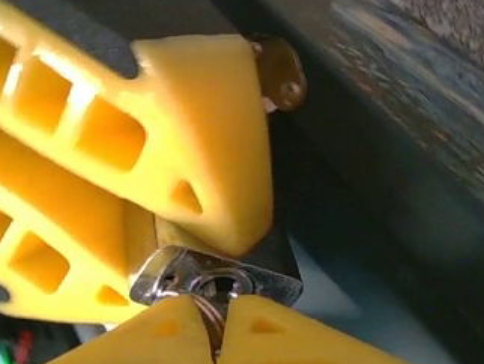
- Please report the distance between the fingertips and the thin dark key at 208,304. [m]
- 0.009 m
